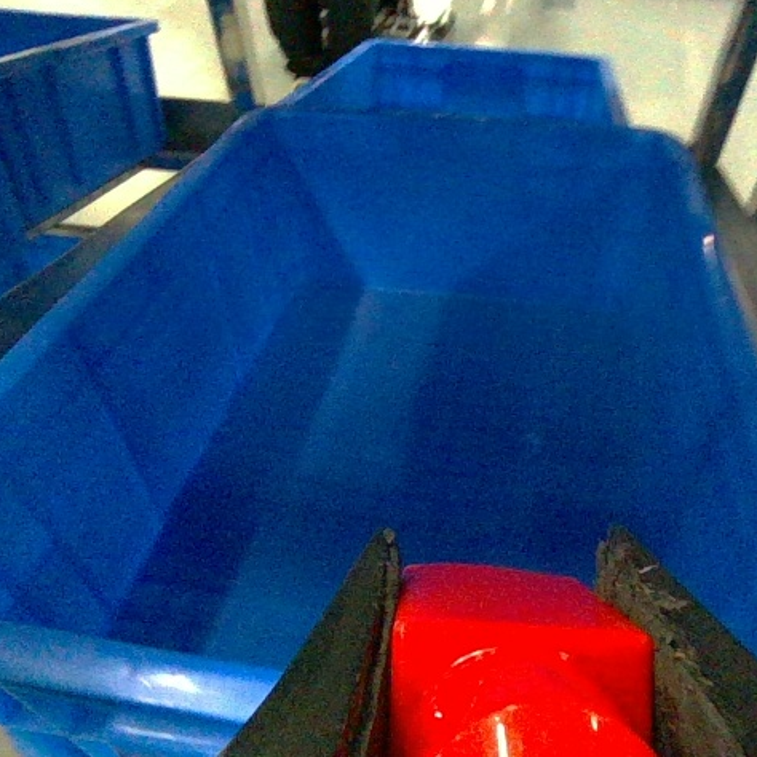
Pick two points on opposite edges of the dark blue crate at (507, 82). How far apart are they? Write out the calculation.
Physical size ~ 33.0 cm
Edge pixels: (323, 73), (616, 88)
Size in the image = sqrt((616 - 323)**2 + (88 - 73)**2) = 293 px
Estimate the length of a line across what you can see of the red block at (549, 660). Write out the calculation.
Physical size ~ 3.0 cm
Edge pixels: (393, 660), (652, 660)
Size in the image = 652 - 393 = 259 px
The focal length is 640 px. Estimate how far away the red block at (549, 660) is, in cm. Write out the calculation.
Depth = focal length * physical size / size in the image = 640 * 3.0 / 259 = 7.4 cm
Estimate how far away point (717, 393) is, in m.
0.296
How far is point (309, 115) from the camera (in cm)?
50.3
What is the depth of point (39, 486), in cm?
28.2
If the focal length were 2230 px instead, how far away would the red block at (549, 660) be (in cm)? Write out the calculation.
Depth = focal length * physical size / size in the image = 2230 * 3.0 / 259 = 25.8 cm
